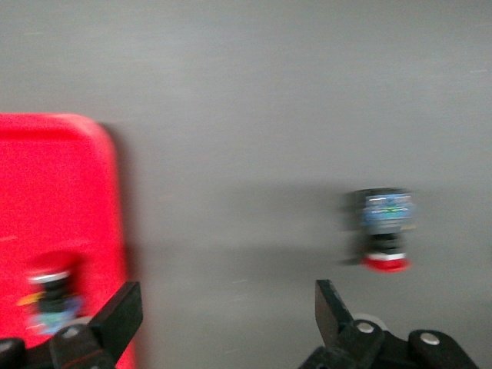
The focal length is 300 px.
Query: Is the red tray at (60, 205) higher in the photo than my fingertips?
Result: Yes.
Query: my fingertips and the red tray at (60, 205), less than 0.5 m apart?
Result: Yes.
